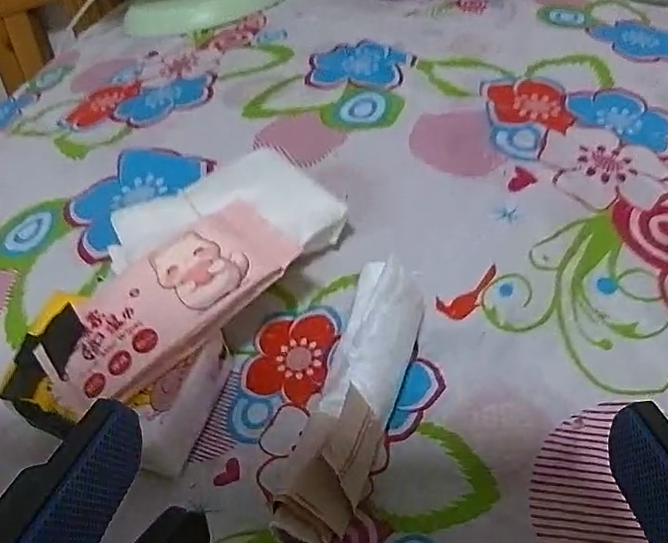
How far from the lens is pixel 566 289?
0.658 feet

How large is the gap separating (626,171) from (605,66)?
13.1cm

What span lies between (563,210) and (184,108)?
0.243 meters

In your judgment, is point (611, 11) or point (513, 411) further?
point (611, 11)

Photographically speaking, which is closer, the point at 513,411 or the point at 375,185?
the point at 513,411

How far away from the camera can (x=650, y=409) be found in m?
0.099

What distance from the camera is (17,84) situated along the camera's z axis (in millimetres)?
694

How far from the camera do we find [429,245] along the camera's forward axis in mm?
229

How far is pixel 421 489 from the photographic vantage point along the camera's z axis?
0.513 feet

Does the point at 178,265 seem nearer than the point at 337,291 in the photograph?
Yes

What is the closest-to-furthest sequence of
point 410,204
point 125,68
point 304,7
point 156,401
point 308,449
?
1. point 308,449
2. point 156,401
3. point 410,204
4. point 125,68
5. point 304,7

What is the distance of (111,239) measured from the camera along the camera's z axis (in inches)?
10.26

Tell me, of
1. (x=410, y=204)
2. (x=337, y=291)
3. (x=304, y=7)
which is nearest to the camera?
(x=337, y=291)

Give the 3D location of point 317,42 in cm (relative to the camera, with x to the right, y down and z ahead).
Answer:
(-1.4, -17.0, 40.3)

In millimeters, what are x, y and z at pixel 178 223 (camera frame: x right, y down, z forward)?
(-62, -19, 222)

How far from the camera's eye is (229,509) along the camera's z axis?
15.9cm

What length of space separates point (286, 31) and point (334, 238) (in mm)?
275

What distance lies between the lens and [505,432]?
0.165m

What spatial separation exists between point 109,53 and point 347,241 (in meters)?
0.362

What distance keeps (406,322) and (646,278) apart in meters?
0.102

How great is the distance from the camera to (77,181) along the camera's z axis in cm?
30.5

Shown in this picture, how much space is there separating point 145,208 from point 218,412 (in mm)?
99

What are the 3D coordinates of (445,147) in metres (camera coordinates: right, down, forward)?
(0.056, -0.062, 0.278)
